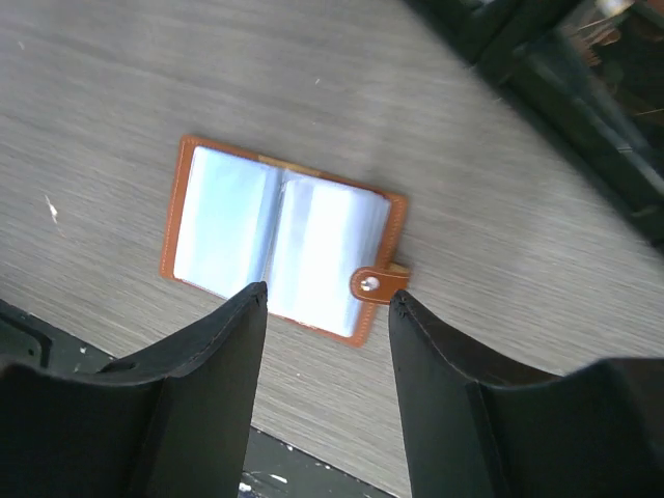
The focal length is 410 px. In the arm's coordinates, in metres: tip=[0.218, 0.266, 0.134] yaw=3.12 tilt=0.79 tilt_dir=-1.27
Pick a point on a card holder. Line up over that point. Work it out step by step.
Card holder: pixel (377, 279)
Where the gripper would land: (382, 256)
Offset right in the picture: about 0.001 m
Offset up in the picture: about -0.011 m
Picture right, in the arm's axes = (cos(yaw), sin(yaw)) = (cos(3.12), sin(3.12)) = (-1.000, 0.022)
Picture up, in the arm's axes = (-sin(yaw), cos(yaw)) = (-0.022, -1.000)
Move = offset right * picture right + offset up * picture up = 0.001 * (-1.000, 0.022) + (-0.011) * (-0.022, -1.000) = (-0.001, 0.011) m
Goal = tip + move = (0.218, 0.266) + (-0.001, 0.011) = (0.217, 0.277) m
Distance to move = sqrt((-0.001)^2 + 0.011^2) = 0.011 m
Lined up before the move (within 0.02 m)? 0.011 < 0.02, so yes
